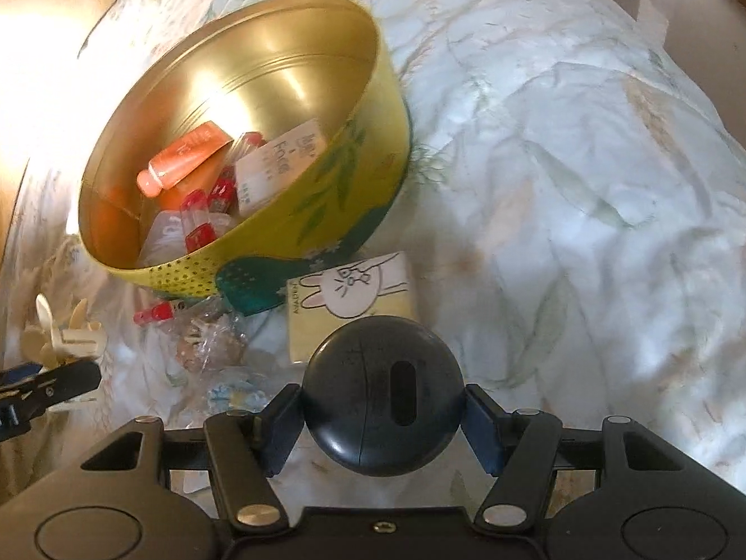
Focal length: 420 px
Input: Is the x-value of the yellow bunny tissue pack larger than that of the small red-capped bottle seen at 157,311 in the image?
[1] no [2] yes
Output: 2
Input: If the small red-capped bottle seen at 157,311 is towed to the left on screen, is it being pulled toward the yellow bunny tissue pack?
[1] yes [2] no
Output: 2
